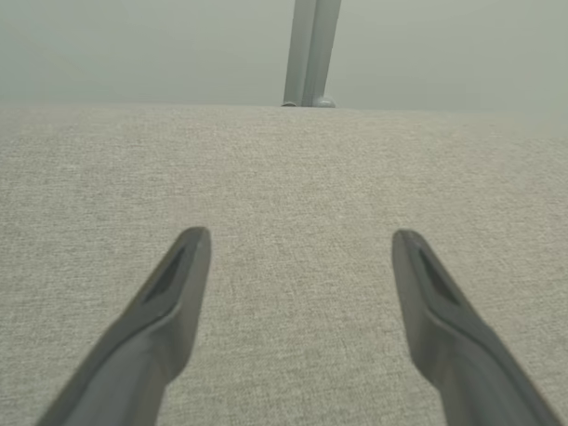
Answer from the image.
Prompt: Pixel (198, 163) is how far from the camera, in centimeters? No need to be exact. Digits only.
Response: 28

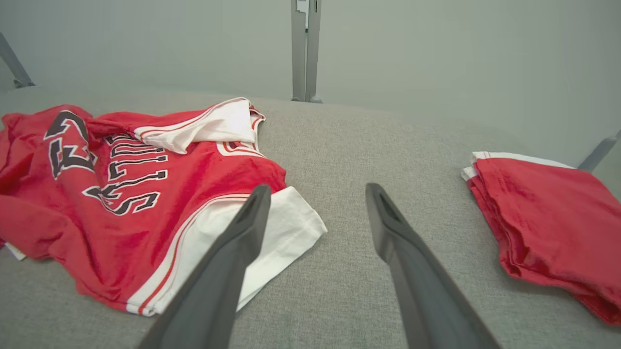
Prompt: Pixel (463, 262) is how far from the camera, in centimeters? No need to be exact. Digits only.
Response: 21

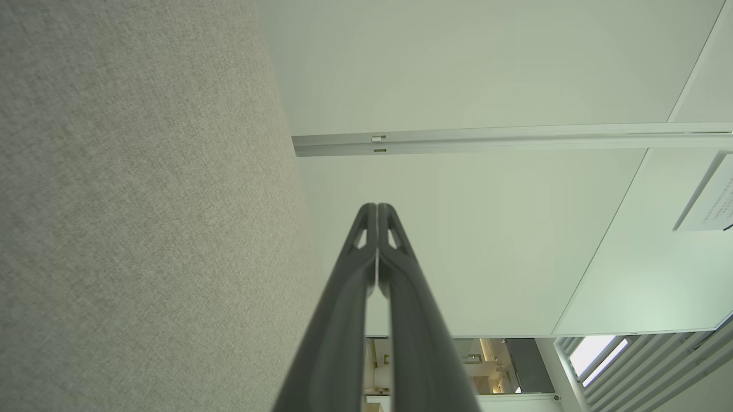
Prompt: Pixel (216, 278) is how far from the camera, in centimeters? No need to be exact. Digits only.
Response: 23

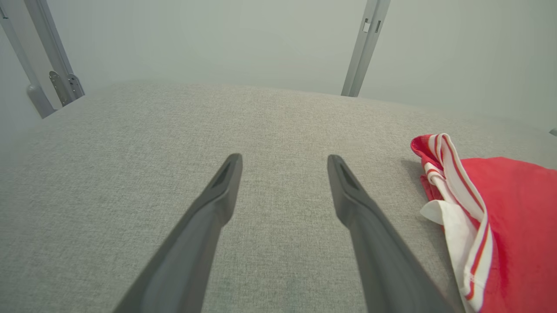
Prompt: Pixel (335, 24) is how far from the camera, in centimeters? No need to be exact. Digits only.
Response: 65

